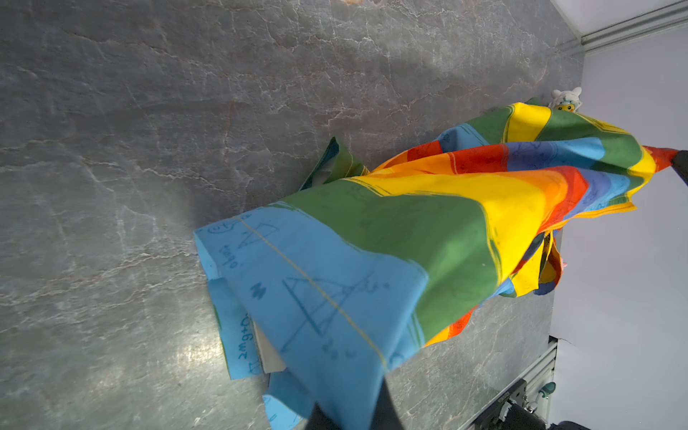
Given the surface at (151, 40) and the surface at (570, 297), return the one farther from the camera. Looks like the surface at (570, 297).
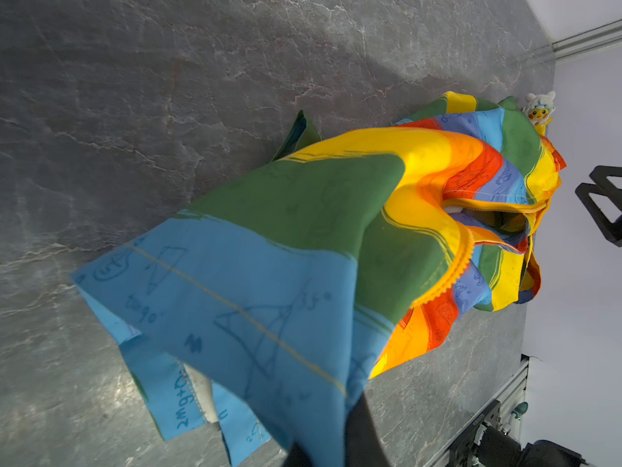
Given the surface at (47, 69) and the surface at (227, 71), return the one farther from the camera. Looks like the surface at (227, 71).
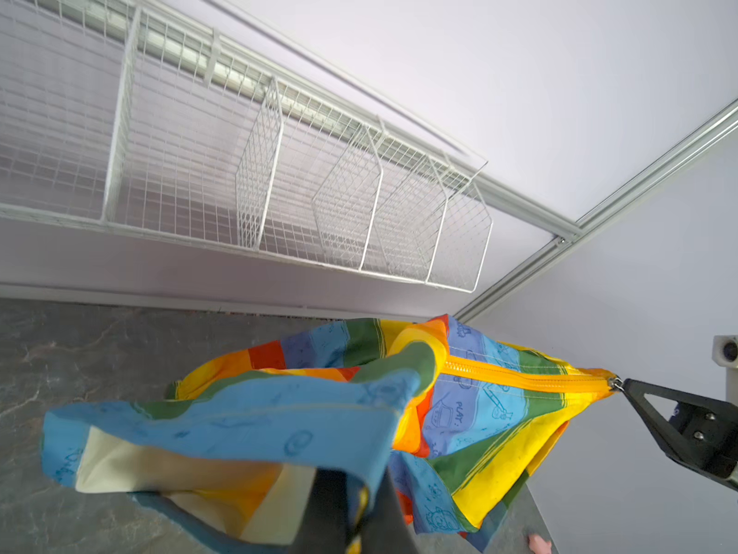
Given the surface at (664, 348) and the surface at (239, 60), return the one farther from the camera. Looks like the surface at (664, 348).
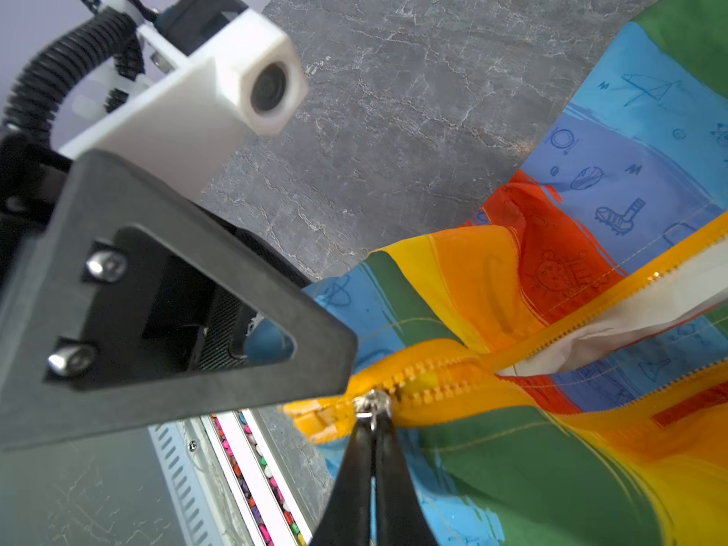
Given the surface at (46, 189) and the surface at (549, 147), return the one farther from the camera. Looks like the surface at (549, 147).
